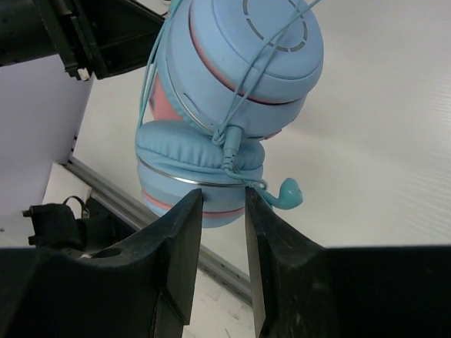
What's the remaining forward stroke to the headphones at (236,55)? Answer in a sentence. The forward distance from the fingertips along the approach axis to the headphones at (236,55) is 1.1 inches.
